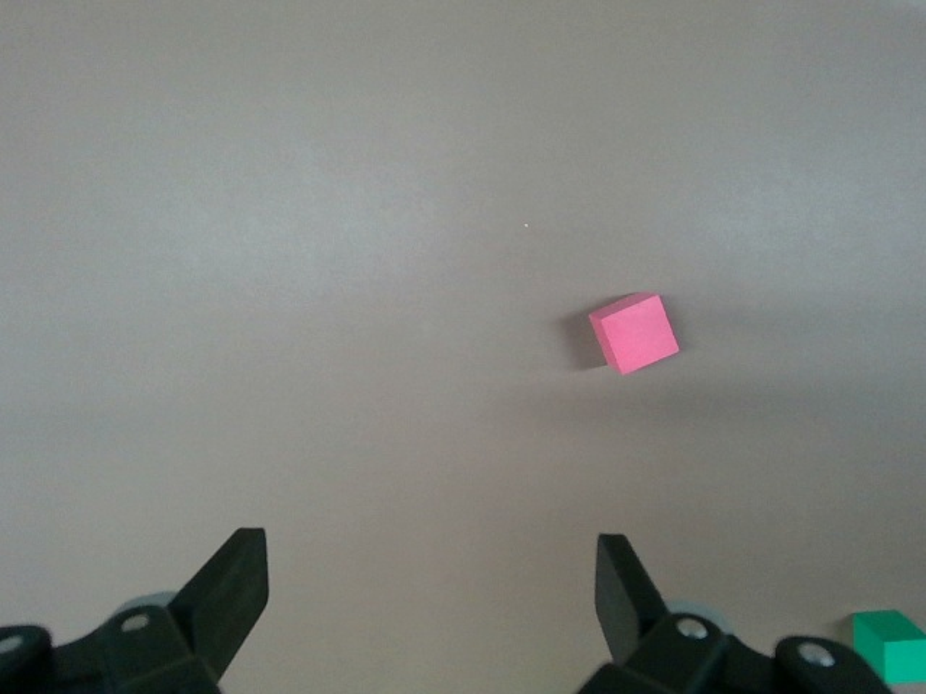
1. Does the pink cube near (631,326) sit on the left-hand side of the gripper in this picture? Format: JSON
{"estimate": false}
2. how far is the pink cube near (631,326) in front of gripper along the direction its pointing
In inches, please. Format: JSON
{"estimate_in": 14.7}
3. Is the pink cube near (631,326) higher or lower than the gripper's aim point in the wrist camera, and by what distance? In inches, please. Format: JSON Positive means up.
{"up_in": 2.2}
